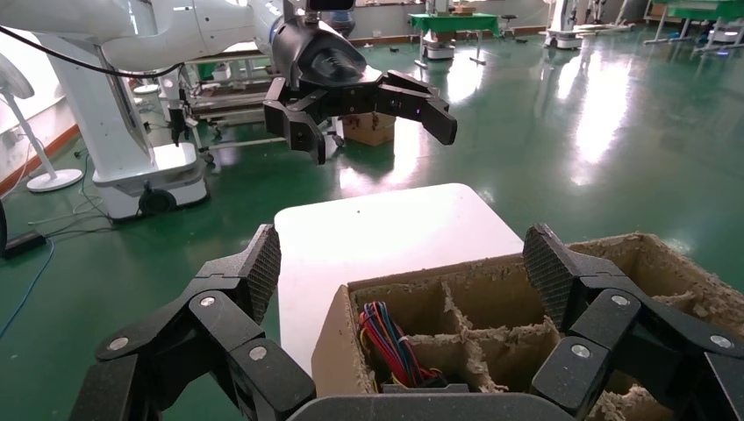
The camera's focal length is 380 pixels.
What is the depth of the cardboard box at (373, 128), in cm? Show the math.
Actual size: about 45.8 cm
Edges: (343, 128), (394, 128)
Size in the image = 394 - 343 = 51 px
Distance from the camera = focal length * actual size / size in the image = 380 * 45.8 / 51 = 341.3 cm
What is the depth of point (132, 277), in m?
2.019
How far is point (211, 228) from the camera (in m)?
2.378
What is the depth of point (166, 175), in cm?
238.3
